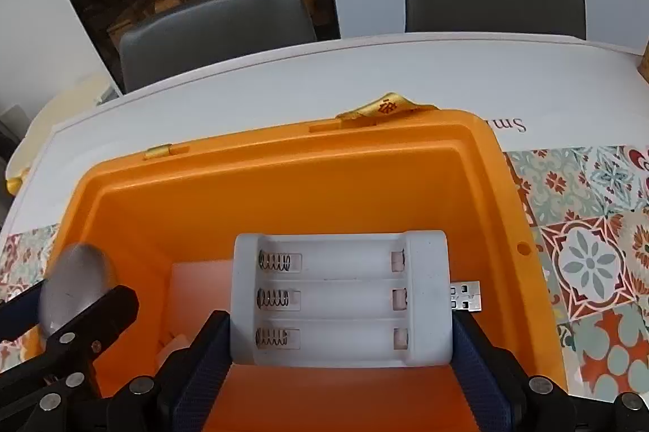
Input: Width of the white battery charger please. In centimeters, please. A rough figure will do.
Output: Around 5cm.
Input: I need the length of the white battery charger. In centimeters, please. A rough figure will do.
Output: Around 8cm.
